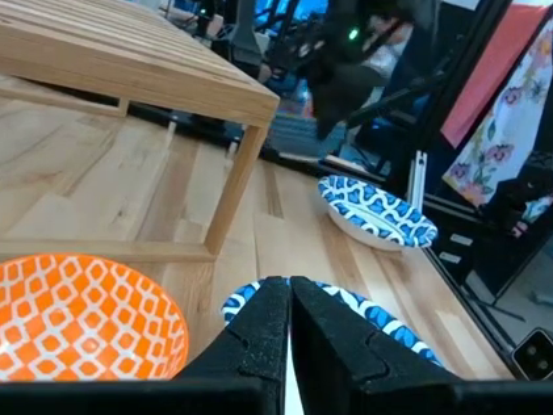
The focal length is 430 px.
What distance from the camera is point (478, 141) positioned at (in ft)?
11.51

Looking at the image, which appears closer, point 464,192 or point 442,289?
point 442,289

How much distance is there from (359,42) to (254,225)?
0.25 m

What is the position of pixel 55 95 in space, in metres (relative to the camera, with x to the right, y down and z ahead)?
(-0.349, -0.177, 0.651)

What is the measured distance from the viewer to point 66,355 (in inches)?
9.46

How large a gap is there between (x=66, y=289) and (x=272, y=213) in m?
0.35

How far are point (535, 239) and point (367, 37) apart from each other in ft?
9.13

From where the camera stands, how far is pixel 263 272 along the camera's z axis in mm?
437

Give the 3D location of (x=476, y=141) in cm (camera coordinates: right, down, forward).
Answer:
(160.0, -53.1, 354.0)

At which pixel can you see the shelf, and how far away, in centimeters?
(74, 62), 26.3 centimeters

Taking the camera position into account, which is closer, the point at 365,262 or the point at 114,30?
the point at 114,30

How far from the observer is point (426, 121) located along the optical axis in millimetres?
773

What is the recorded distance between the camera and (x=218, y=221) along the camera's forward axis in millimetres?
405

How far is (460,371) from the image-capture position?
40.6 centimetres

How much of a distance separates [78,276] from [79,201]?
0.626 feet

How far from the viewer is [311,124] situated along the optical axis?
577 millimetres

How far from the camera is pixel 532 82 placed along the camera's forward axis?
3.13 m

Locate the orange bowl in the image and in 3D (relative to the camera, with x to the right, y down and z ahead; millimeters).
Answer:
(61, 326), at (-131, 72, 247)
